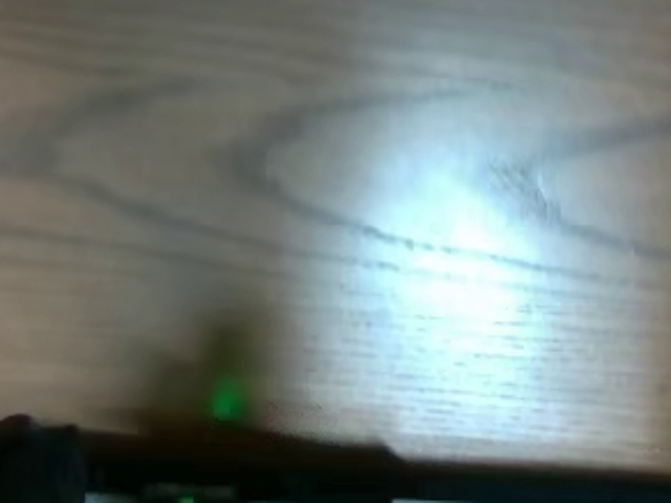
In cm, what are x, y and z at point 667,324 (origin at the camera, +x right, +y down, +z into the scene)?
(14.9, 3.3, 32.4)

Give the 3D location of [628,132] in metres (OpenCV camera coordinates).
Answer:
(0.115, -0.047, 0.279)

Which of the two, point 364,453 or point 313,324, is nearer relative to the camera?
point 313,324

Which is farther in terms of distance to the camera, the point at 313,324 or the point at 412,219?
the point at 313,324

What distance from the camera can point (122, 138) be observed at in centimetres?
31.2

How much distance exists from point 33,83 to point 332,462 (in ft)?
0.751

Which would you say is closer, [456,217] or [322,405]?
[456,217]

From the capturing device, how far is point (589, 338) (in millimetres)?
333

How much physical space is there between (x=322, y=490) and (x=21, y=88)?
0.752 feet

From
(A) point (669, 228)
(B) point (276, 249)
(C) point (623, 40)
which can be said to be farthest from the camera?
(B) point (276, 249)

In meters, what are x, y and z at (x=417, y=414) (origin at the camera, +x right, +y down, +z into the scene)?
(0.041, 0.079, 0.369)

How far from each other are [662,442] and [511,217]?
150 mm

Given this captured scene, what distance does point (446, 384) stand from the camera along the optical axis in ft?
1.173

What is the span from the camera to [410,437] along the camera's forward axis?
0.378 m

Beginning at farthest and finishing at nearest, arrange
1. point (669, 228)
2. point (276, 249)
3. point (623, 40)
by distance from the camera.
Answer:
point (276, 249) → point (669, 228) → point (623, 40)

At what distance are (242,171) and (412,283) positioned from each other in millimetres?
88

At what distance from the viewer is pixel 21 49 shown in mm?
297

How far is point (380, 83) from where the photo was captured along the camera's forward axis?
28.4 cm

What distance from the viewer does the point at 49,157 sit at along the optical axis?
321 mm

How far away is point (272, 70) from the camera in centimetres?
28.7

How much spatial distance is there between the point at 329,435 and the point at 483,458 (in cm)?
7.9

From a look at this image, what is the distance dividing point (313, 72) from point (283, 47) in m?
0.015

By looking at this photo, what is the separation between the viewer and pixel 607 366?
13.37 inches
